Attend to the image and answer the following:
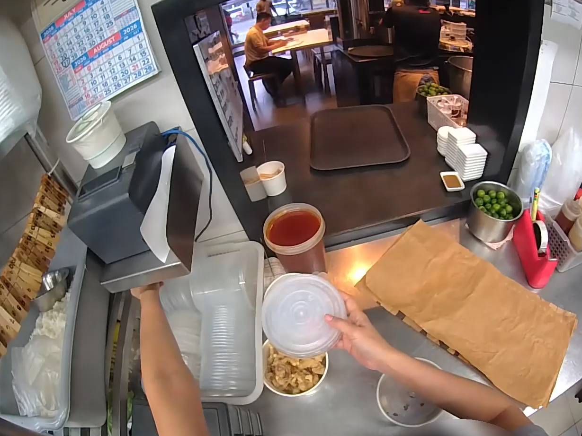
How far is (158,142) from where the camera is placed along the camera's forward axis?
1.595ft

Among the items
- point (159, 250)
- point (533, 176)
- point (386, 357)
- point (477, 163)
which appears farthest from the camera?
point (477, 163)

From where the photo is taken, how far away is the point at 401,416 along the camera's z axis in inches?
15.85

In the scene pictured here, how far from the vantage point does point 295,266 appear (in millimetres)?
667

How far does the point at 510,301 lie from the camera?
54.0cm

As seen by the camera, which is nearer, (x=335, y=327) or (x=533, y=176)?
(x=335, y=327)

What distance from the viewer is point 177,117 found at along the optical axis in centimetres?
51.0

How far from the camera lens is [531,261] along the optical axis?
1.825 feet

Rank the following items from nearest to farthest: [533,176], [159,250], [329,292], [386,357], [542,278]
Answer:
[386,357] → [159,250] → [329,292] → [542,278] → [533,176]

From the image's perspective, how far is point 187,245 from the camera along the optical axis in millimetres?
448

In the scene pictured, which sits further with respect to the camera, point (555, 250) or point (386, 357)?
point (555, 250)

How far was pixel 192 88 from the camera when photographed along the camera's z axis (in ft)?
1.52

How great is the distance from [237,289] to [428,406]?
0.46m

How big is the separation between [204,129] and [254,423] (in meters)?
0.60

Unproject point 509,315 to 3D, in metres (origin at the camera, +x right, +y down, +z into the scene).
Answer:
(0.516, 0.228, 0.520)

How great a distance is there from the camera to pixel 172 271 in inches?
16.80

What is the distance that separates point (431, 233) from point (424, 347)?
0.32 meters

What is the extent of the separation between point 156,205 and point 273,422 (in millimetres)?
502

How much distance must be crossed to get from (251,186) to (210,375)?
56.2 centimetres

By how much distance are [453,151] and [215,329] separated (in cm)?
84.8

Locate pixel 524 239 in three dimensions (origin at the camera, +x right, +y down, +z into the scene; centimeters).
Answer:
(62.6, 4.5, 60.3)

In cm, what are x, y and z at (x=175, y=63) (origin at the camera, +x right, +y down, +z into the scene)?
(-20.8, -26.9, 42.6)

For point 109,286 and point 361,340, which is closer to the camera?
point 361,340
